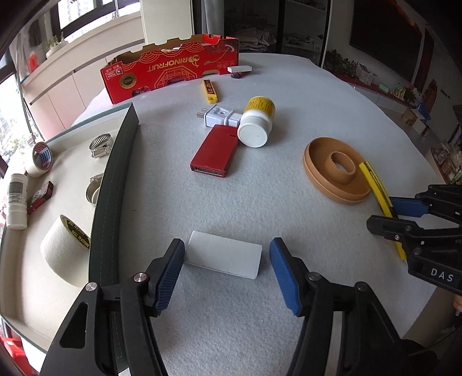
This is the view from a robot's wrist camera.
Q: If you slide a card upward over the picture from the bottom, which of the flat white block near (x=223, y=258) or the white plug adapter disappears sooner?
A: the flat white block
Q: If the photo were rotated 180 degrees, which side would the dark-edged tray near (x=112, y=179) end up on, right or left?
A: right
